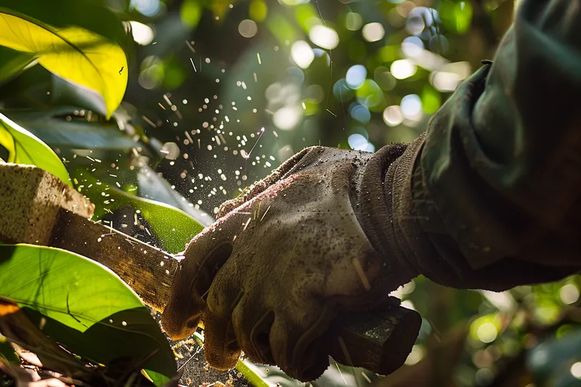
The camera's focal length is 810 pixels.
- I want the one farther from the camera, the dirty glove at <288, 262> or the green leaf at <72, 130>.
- The green leaf.
